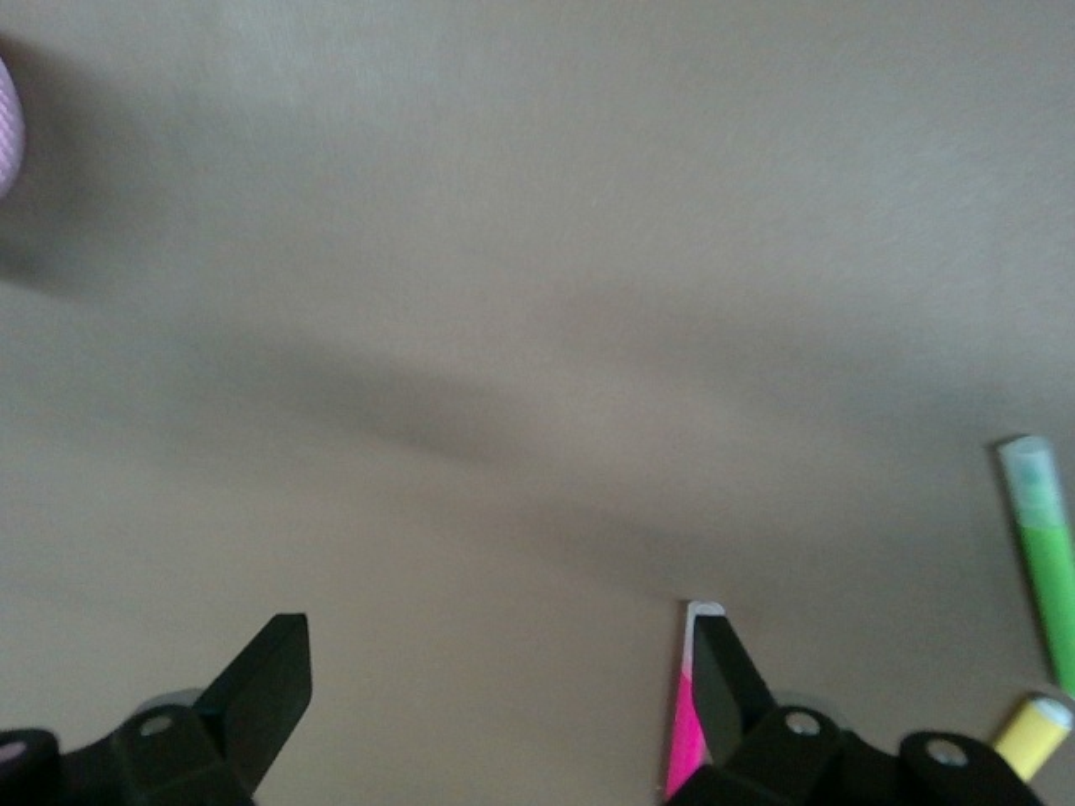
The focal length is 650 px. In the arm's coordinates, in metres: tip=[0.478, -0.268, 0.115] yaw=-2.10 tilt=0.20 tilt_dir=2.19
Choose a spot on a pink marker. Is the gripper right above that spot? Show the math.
Pink marker: at (689, 751)
Spot straight below the gripper: (540, 481)
Gap right in the picture: about 0.069 m
Gap up in the picture: about -0.143 m
Picture right, in the arm's axes = (cos(yaw), sin(yaw)) = (cos(-2.10), sin(-2.10)) = (-0.505, -0.863)
Picture up, in the arm's axes = (-sin(yaw), cos(yaw)) = (0.863, -0.505)
Move = gap right * picture right + gap up * picture up = 0.069 * (-0.505, -0.863) + (-0.143) * (0.863, -0.505) = (-0.158, 0.013) m
Target = tip + move = (0.478, -0.268) + (-0.158, 0.013) = (0.320, -0.255) m
Length of the move = sqrt((-0.158)^2 + 0.013^2) = 0.159 m
Lined up (within 0.02 m)? 0.159 >= 0.02, so no
